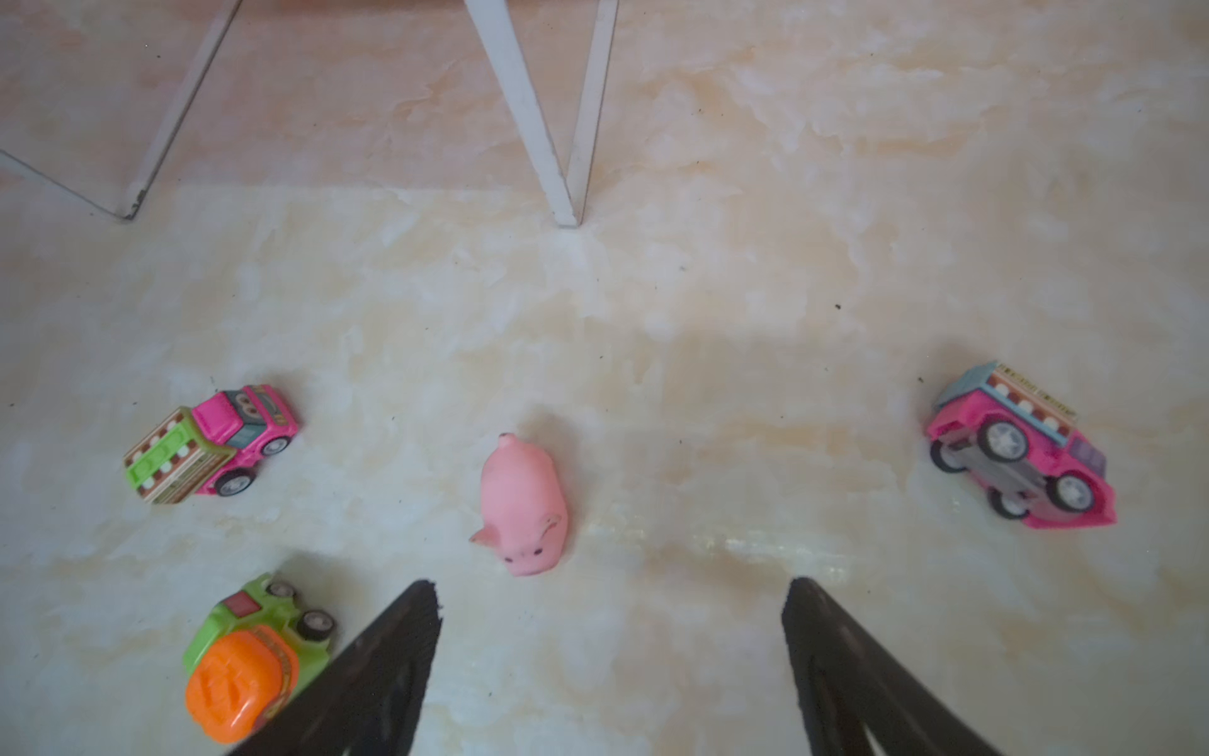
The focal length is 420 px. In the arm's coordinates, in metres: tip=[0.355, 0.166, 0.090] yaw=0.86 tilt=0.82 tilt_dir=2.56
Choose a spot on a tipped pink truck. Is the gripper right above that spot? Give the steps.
Tipped pink truck: at (1021, 451)
Going straight down, the gripper lands at: (633, 565)
Offset right in the picture ~ 0.128 m
Offset up in the picture ~ 0.034 m
Picture right, in the arm's axes = (cos(yaw), sin(yaw)) = (cos(0.86), sin(0.86)) = (0.652, 0.758)
Picture up, in the arm's axes = (-sin(yaw), cos(yaw)) = (-0.758, 0.652)
Move = offset right * picture right + offset up * picture up = 0.128 * (0.652, 0.758) + 0.034 * (-0.758, 0.652) = (0.058, 0.119) m
Target = tip + move = (0.355, 0.166) + (0.058, 0.119) = (0.413, 0.285) m
Length of the move = sqrt(0.058**2 + 0.119**2) = 0.132 m
Lined up (within 0.02 m)? 0.132 >= 0.02, so no
